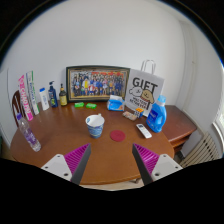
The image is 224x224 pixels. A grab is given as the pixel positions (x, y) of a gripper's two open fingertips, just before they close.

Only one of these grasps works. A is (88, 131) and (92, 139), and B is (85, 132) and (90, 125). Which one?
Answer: B

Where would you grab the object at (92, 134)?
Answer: [[86, 128], [104, 129]]

